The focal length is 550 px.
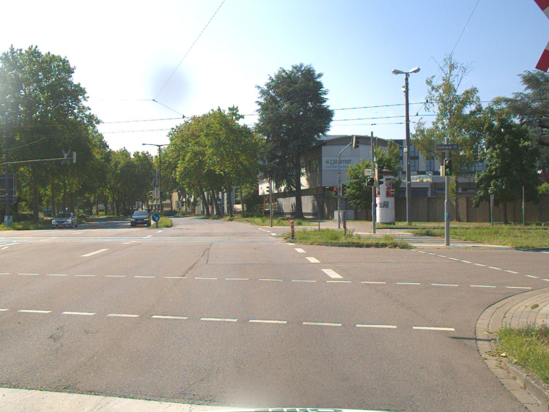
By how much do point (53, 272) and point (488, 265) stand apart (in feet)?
35.0

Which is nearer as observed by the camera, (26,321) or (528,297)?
(26,321)

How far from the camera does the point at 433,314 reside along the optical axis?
784 cm

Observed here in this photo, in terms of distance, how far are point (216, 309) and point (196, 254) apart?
9.21 m

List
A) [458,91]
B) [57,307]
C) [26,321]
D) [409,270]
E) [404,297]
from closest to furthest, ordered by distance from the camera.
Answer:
[26,321], [57,307], [404,297], [409,270], [458,91]

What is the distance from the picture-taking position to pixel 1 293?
9721mm

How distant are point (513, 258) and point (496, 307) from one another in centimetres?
776

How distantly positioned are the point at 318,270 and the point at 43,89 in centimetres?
5371

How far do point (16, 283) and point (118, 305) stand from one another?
12.1ft

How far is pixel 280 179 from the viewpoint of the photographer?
6621 cm

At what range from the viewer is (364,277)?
11.7 meters

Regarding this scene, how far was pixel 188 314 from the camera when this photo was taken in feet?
25.7

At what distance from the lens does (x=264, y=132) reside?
6686 cm

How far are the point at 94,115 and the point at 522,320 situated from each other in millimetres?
61153

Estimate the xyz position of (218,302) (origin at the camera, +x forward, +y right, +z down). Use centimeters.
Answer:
(869, -88, 144)

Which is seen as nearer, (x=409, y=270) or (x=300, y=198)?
(x=409, y=270)

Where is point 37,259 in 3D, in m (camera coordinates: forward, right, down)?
(16.12, -6.91, 1.50)

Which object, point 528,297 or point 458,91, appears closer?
point 528,297

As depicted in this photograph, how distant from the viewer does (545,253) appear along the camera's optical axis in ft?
53.9

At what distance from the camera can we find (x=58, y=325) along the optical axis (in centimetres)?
699

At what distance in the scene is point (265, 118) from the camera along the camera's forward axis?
67346 mm

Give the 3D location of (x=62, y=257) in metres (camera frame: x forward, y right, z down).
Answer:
(16.81, -6.44, 1.50)

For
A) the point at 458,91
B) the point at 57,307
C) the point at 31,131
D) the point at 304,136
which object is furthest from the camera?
the point at 304,136
